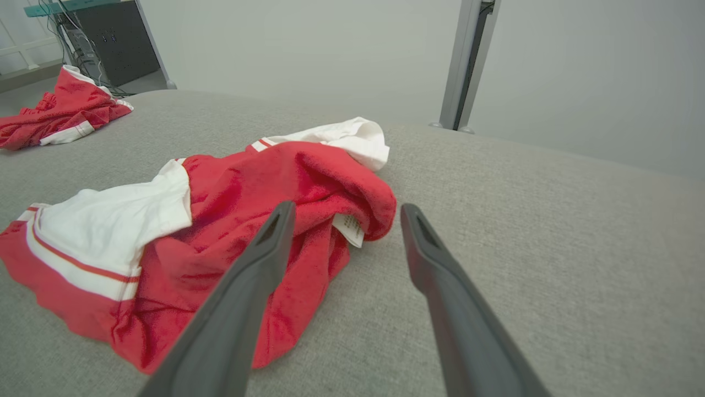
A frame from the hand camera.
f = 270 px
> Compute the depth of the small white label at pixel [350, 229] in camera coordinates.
16 centimeters
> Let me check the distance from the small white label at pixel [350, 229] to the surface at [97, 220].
18 centimeters
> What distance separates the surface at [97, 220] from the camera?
18 centimeters
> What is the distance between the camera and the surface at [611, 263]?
18 centimeters
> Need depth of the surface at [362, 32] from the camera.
60 centimeters
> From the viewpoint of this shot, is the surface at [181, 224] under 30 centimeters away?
Yes
